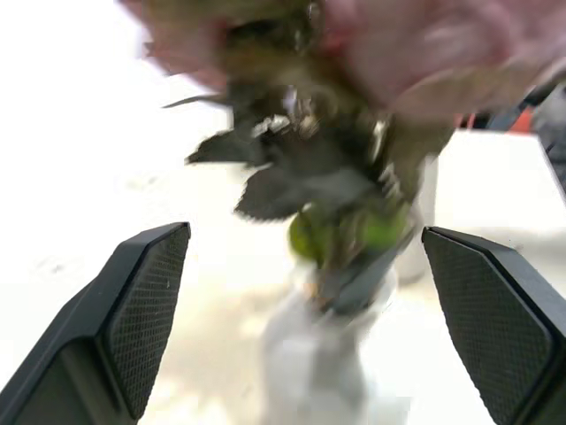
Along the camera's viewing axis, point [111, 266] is 0.070 meters out.
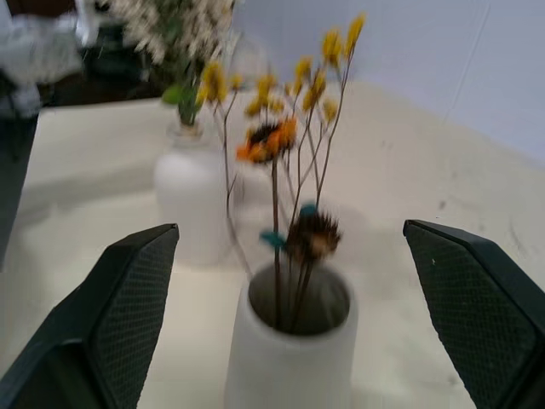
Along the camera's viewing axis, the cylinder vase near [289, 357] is 0.153 meters out.
